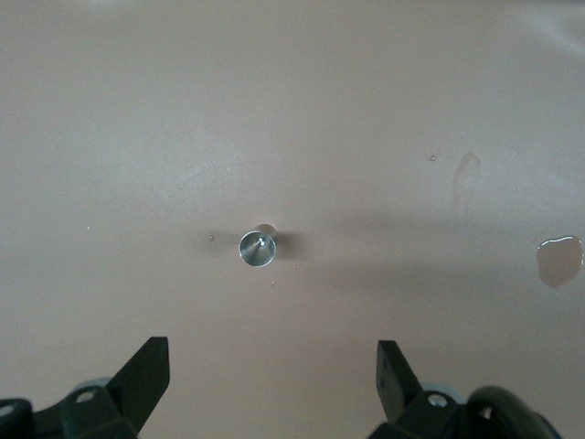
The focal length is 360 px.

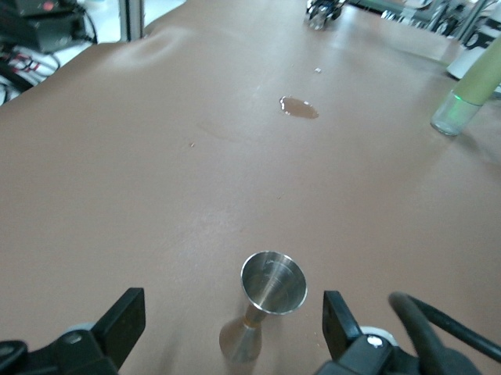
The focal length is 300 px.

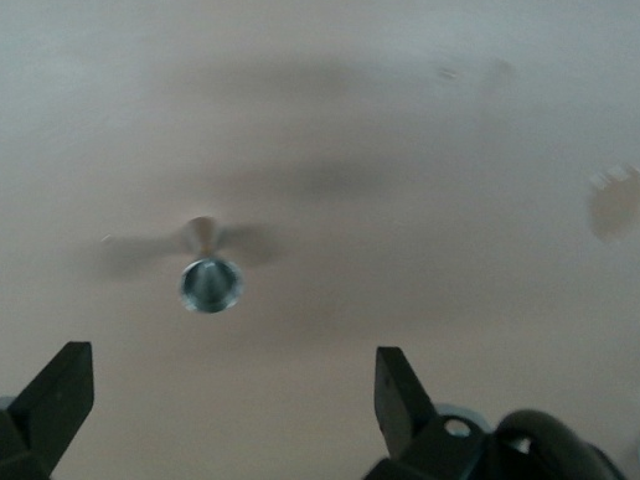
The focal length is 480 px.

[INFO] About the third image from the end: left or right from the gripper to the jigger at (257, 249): left
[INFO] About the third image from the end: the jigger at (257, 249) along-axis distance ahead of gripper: 315 millimeters
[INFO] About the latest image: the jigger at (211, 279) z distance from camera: 388 millimeters
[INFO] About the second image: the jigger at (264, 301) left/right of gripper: right
